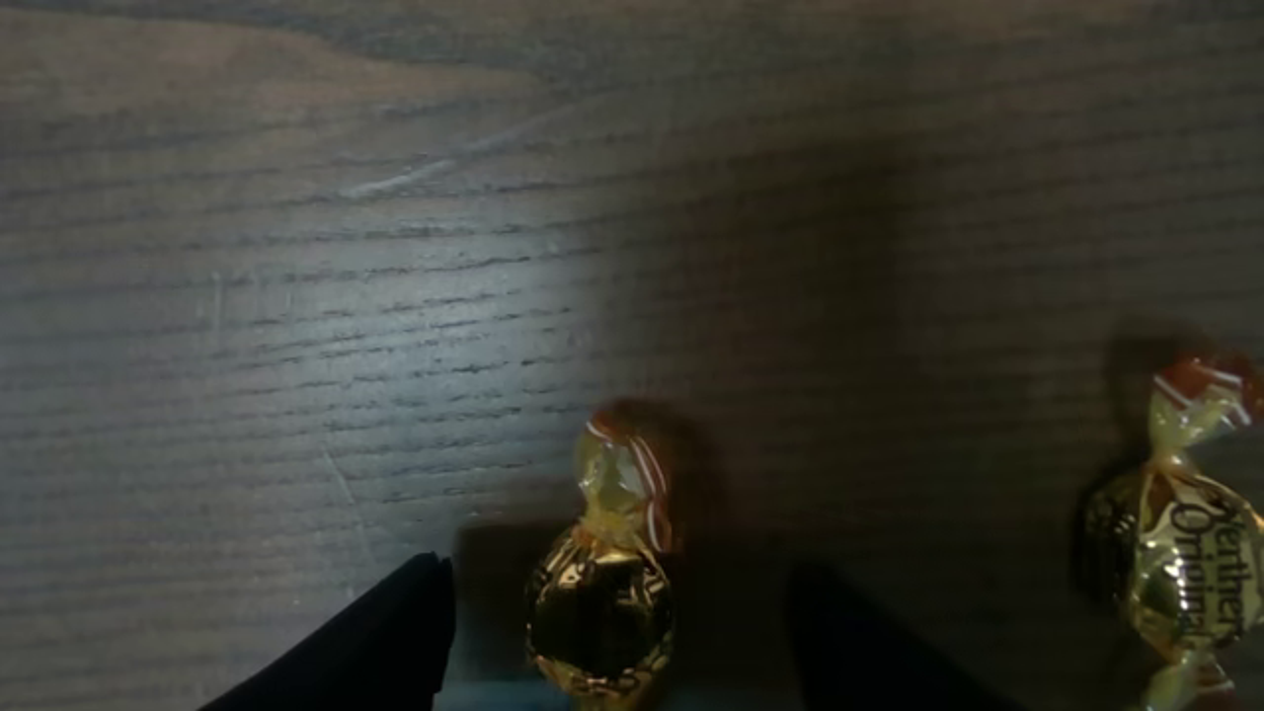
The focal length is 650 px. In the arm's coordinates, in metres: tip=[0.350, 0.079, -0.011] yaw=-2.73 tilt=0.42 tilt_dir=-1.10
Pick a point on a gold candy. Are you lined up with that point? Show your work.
Gold candy: pixel (599, 589)
Going straight down, the gripper lands at: (630, 560)
Error right in the image: about -0.003 m
Error up in the image: about 0.003 m
Image right, in the arm's axes = (cos(yaw), sin(yaw)) = (cos(-2.73), sin(-2.73)) = (-0.916, -0.400)
Image up, in the arm's axes = (-sin(yaw), cos(yaw)) = (0.400, -0.916)
Move = error right * image right + error up * image up = -0.003 * (-0.916, -0.400) + 0.003 * (0.400, -0.916) = (0.004, -0.002) m
Goal = tip + move = (0.350, 0.079) + (0.004, -0.002) = (0.354, 0.077) m
Length of the move = sqrt(0.004^2 + (-0.002)^2) = 0.004 m
Lined up (within 0.02 m)? 0.004 < 0.02, so yes
